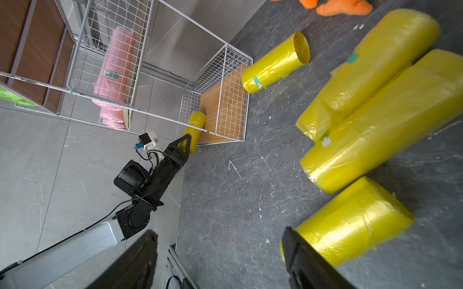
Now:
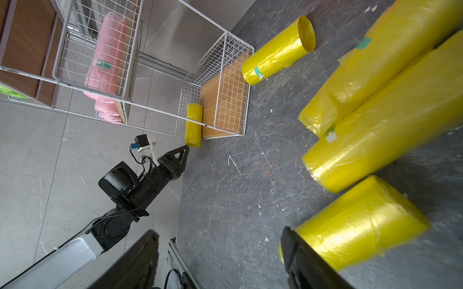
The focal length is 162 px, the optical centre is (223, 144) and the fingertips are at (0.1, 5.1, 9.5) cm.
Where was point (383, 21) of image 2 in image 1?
[368, 39]
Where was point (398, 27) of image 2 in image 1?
[381, 45]
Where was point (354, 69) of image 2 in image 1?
[345, 81]
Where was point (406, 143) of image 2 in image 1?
[392, 147]
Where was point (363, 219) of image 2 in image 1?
[356, 216]
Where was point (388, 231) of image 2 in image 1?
[378, 226]
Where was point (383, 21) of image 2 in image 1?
[369, 39]
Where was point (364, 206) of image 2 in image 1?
[357, 205]
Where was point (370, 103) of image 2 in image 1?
[359, 111]
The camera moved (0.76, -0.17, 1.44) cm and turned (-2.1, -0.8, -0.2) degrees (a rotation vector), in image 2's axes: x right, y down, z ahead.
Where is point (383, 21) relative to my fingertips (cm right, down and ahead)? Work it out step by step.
In image 1: (368, 39)
Lens distortion: small
Corrected for the turn = (368, 39) rotated by (2.1, 0.8, 0.2) degrees = (376, 29)
Shift in y = 29 - 21 = 8 px, too small to triangulate
Depth ~ 14.9 cm
Right of the camera ~ 14.8 cm
Down from the camera ~ -10.6 cm
Offset = (right, down, depth) - fingertips = (14.8, -10.6, 14.9) - (0.1, 5.1, 9.5) = (14.7, -15.7, 5.4) cm
Between the fingers? no
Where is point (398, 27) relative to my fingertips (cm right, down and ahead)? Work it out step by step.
In image 1: (381, 45)
Lens distortion: small, but non-square pixels can throw off triangulation
Depth ~ 13.9 cm
Right of the camera ~ 15.1 cm
Down from the camera ~ -9.4 cm
Offset = (right, down, depth) - fingertips = (15.1, -9.4, 13.9) - (0.1, 5.1, 9.5) = (15.0, -14.5, 4.4) cm
Between the fingers? no
